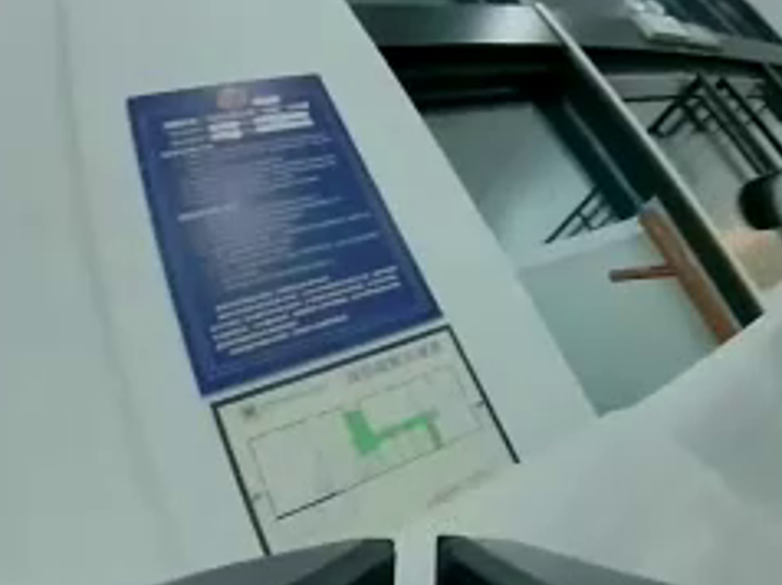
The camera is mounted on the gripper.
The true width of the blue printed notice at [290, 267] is 11.4 inches.
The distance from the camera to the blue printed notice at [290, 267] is 23.1 inches.
